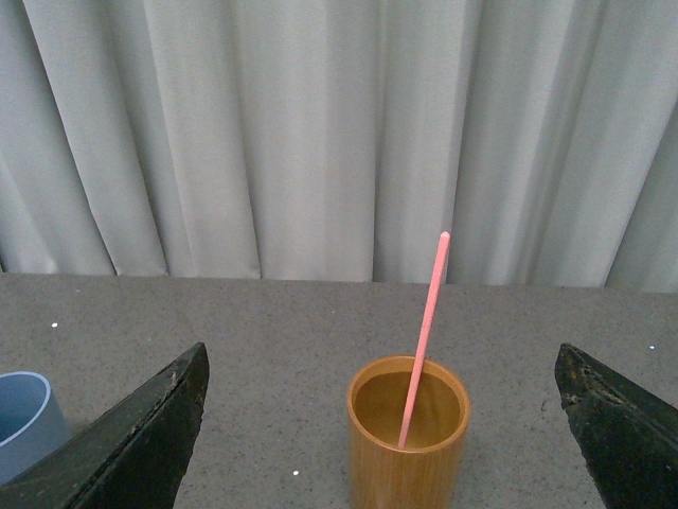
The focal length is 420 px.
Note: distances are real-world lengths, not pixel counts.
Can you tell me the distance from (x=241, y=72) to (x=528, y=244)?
1.553 feet

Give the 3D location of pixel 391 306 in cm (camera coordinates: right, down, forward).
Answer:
(7.2, 6.5, 58.3)

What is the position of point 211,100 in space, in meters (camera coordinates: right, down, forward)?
(-0.153, -0.191, 0.503)

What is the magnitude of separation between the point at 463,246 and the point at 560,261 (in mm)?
160

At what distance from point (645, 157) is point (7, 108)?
807 mm

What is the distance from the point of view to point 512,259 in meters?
0.629

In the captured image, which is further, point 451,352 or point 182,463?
point 451,352

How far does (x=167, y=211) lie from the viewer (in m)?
0.608

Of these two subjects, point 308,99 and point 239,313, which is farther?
point 239,313

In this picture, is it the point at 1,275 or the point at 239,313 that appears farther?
the point at 1,275

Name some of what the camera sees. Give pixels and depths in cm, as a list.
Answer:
- curtain [319, 127]: 52.1 cm
- holder [408, 451]: 25.6 cm

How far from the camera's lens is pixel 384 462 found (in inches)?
10.41

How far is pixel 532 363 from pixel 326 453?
0.264 metres

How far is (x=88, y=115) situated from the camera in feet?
1.667

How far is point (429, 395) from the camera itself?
1.063ft

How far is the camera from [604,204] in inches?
22.87

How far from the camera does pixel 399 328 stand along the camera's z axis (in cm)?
54.6

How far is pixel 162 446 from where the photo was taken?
0.258 ft
